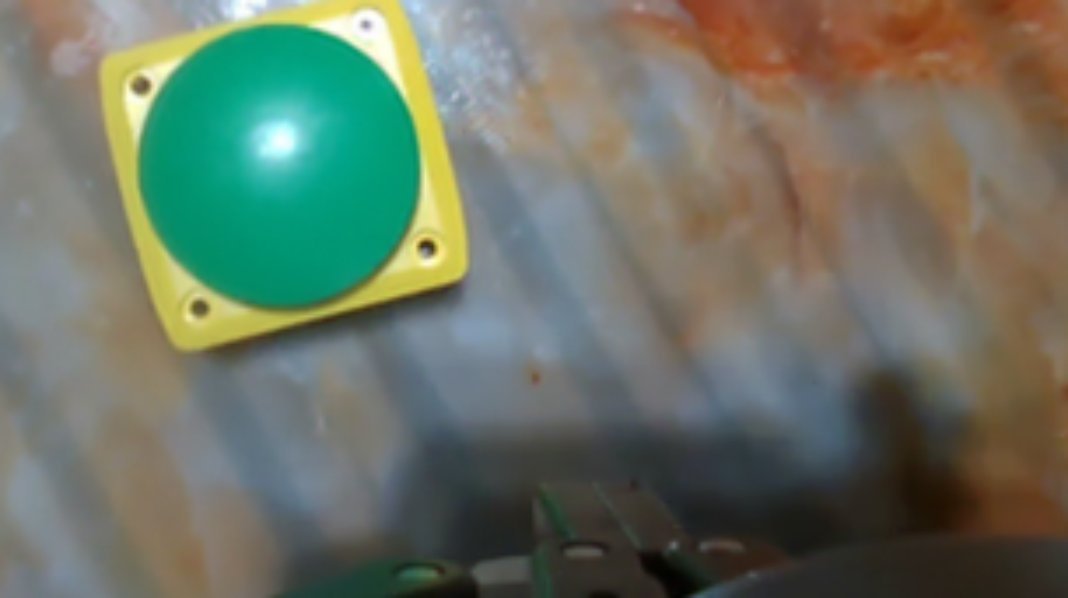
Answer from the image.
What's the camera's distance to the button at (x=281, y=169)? 330 millimeters
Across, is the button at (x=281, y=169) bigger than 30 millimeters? yes
